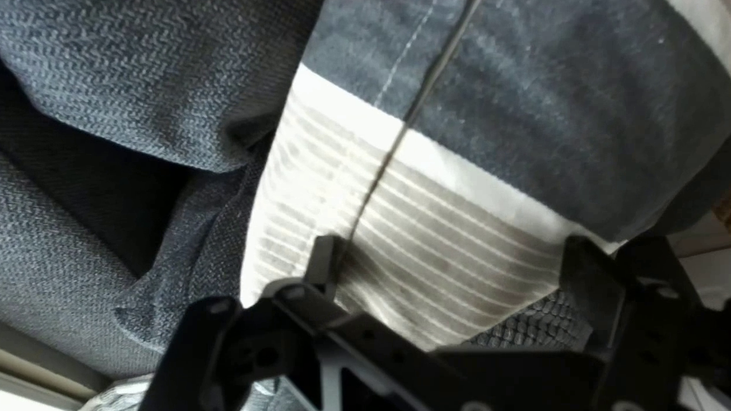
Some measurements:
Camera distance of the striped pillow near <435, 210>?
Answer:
149 millimetres.
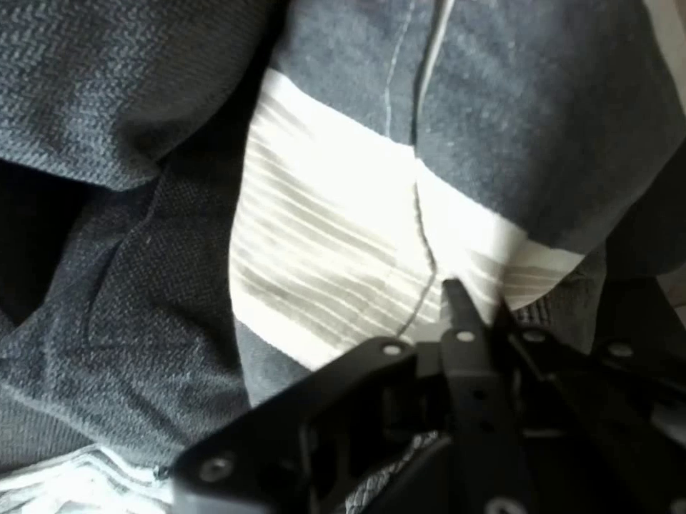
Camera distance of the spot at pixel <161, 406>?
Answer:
295 millimetres.
